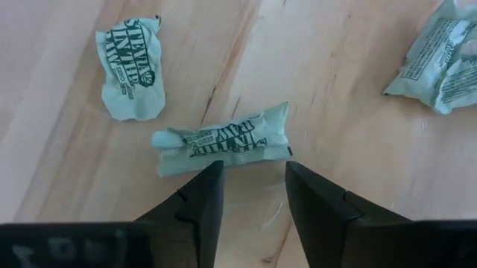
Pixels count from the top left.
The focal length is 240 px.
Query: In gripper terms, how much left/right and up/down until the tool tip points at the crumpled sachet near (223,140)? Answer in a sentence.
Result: To line the gripper up with the crumpled sachet near (223,140), it should move 0.017m left and 0.016m up.
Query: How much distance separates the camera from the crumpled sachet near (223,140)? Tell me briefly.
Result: The scene depth at the crumpled sachet near (223,140) is 0.103m.
